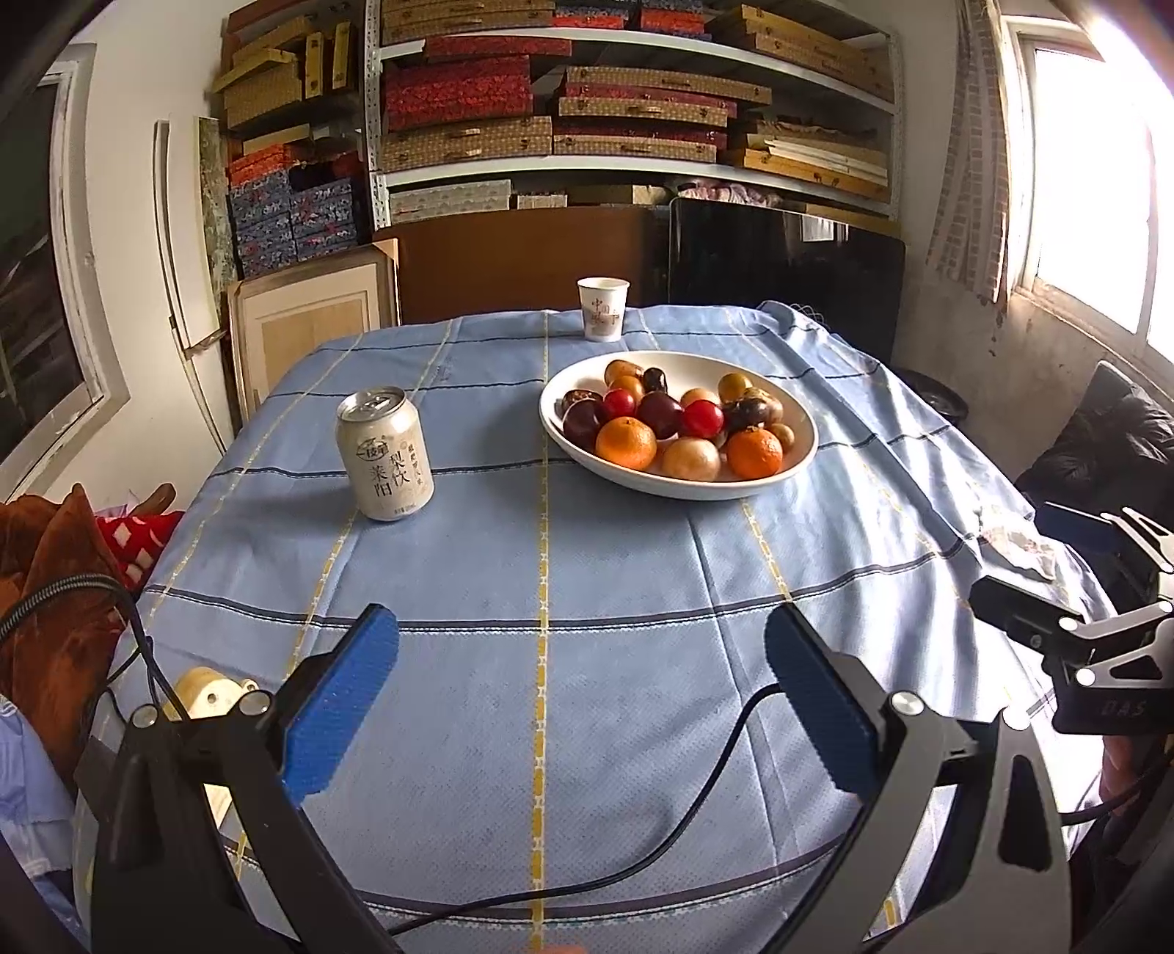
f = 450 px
camera-frame move from the paper cup @ [601, 296] to the small red tomato @ [703, 415]: 6.7cm right, 20.5cm down and 24.3cm back
Vertical direction in the photo, the orange @ [625, 442] to the paper cup: up.
With the orange @ [625, 442] as reference, camera depth of the white bowl @ [687, 372]: farther.
